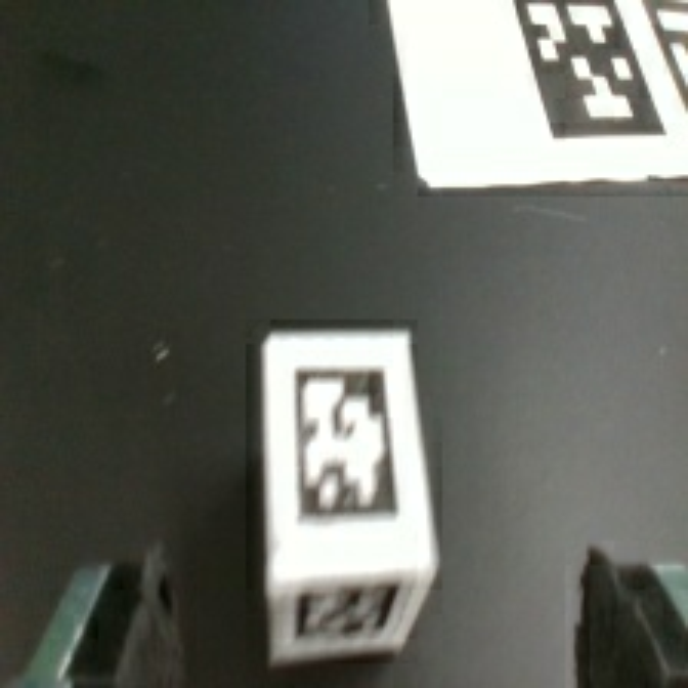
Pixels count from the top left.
<question>Give the range difference of the spot at pixel (545, 155) relative to the spot at pixel (440, 505).
a: 1.8 centimeters
b: 7.5 centimeters
c: 4.7 centimeters
d: 2.9 centimeters</question>
<answer>c</answer>
<question>Give the range difference of the spot at pixel (158, 274) relative to the spot at pixel (413, 459).
a: 4.1 centimeters
b: 0.8 centimeters
c: 2.3 centimeters
d: 1.3 centimeters</question>
<answer>a</answer>
<question>Give the range difference of the spot at pixel (655, 385) relative to the spot at pixel (32, 373).</question>
<answer>2.4 centimeters</answer>
<question>Please determine how far apart the spot at pixel (440, 505) and the spot at pixel (32, 373) are.
a: 20.7 centimeters
b: 10.6 centimeters
c: 5.4 centimeters</question>
<answer>b</answer>
<question>Is the spot at pixel (26, 293) less than 9.3 centimeters away from where the picture was taken?
a: No
b: Yes</question>
<answer>a</answer>
